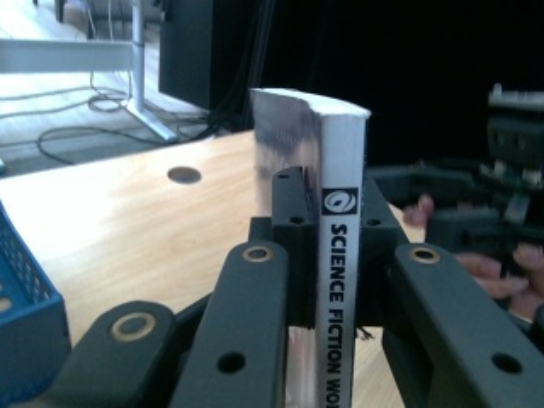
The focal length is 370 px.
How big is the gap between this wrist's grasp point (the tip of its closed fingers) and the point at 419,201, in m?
0.200

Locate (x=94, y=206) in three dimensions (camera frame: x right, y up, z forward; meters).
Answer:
(-0.215, -0.003, 0.462)

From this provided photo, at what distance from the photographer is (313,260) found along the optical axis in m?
0.080

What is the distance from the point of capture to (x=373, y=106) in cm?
140.7

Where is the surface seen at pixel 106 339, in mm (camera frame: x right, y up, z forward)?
(-25, -20, 56)

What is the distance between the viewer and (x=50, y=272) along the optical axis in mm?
369

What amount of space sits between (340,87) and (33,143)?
1.363 meters

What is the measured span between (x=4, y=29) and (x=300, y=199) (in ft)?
11.006

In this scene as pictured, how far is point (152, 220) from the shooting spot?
46.1cm

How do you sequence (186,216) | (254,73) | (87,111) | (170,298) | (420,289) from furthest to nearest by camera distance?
(87,111), (254,73), (186,216), (170,298), (420,289)

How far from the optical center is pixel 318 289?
0.077 metres

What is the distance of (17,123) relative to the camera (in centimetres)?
180.1

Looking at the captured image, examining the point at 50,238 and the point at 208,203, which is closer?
the point at 50,238

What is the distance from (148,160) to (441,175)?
17.07 inches

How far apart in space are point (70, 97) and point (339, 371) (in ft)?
7.953

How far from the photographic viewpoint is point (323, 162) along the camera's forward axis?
0.230 ft

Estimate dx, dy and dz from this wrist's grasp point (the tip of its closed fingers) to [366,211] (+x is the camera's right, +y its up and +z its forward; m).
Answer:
(0.006, 0.000, -0.022)

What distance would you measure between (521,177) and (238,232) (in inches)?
12.52

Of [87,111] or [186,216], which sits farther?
[87,111]

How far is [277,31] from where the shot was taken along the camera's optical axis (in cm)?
153.0

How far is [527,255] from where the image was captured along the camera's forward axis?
236mm

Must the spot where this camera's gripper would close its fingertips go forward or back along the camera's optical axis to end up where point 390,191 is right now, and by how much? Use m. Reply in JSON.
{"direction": "forward", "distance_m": 0.177}

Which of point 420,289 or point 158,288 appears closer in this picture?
point 420,289

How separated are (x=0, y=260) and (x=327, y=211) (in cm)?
39.7

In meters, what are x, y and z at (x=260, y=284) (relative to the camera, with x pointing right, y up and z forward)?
(-0.002, -0.014, 0.066)

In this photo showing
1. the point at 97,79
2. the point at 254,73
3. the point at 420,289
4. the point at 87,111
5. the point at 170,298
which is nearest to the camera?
the point at 420,289

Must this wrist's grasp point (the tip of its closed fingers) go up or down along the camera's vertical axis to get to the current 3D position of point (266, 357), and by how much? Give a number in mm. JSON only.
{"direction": "down", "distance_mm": 19}
